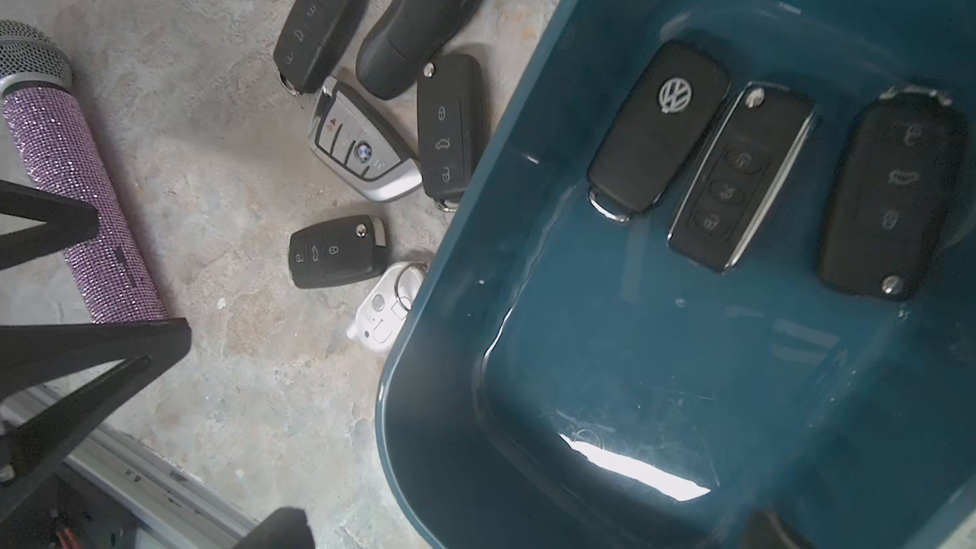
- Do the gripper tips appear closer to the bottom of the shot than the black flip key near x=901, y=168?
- yes
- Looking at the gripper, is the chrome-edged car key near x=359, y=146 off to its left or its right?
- left
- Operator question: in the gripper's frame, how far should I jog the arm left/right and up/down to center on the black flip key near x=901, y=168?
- 13 centimeters right, 5 centimeters up
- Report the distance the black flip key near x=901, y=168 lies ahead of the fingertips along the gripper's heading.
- 9 centimeters
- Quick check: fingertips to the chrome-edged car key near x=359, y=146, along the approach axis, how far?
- 19 centimeters
